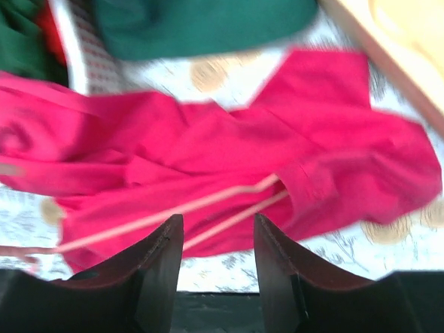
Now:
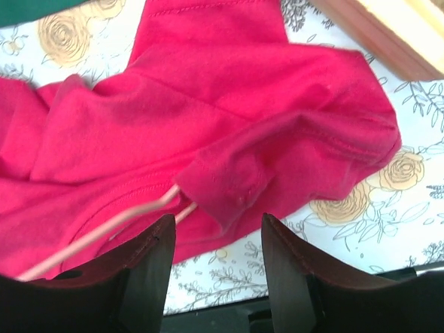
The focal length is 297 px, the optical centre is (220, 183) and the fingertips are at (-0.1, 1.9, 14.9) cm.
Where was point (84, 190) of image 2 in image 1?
[200, 179]
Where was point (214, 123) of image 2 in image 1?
[306, 151]
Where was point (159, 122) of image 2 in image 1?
[267, 143]
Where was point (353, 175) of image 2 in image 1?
[399, 208]
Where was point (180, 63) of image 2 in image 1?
[293, 107]
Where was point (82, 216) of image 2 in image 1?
[195, 195]
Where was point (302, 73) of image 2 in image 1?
[376, 128]
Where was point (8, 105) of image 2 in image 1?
[158, 112]
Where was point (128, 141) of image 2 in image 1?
[241, 151]
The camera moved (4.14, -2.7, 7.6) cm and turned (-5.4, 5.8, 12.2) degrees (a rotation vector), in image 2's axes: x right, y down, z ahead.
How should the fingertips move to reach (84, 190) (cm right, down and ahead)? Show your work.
In image 1: (200, 179)
Lens distortion: small
Without the rotation = (200, 179) rotated by (5.4, -5.8, -12.2) degrees = (166, 158)
Shift in x = 166 - 84 = 82 px
Pixels from centre = 166 - 220 = -54 px
Depth = (focal length · move right - pixels from centre · move ahead) / shift = (297 · 4.14 - (-54) · 7.6) / 82 = (1229.58 - (-410.4)) / 82 = 1639.98 / 82 = 20.0 cm
Right of the camera = (x - centre x) · depth / focal length = (84 - 220) · 20.0 / 297 = -9.2 cm
Down from the camera = (y - centre y) · depth / focal length = (190 - 183) · 20.0 / 297 = 0.5 cm
Offset = (right, down, depth) - fingertips = (-9.2, 0.5, 20.0) - (-0.1, 1.9, 14.9) = (-9.1, -1.4, 5.1) cm
Between the fingers? no
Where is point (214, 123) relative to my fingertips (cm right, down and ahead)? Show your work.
In image 1: (306, 151)
Lens distortion: small
Without the rotation = (306, 151) rotated by (5.4, -5.8, -12.2) degrees = (264, 109)
Shift in x = 264 - 214 = 50 px
Pixels from centre = 264 - 220 = 44 px
Depth = (focal length · move right - pixels from centre · move ahead) / shift = (297 · 4.14 - 44 · 7.6) / 50 = (1229.58 - 334.4) / 50 = 895.18 / 50 = 17.9 cm
Right of the camera = (x - centre x) · depth / focal length = (214 - 220) · 17.9 / 297 = -0.4 cm
Down from the camera = (y - centre y) · depth / focal length = (123 - 183) · 17.9 / 297 = -3.6 cm
Offset = (right, down, depth) - fingertips = (-0.4, -3.6, 17.9) - (-0.1, 1.9, 14.9) = (-0.3, -5.5, 3.0) cm
Between the fingers? no
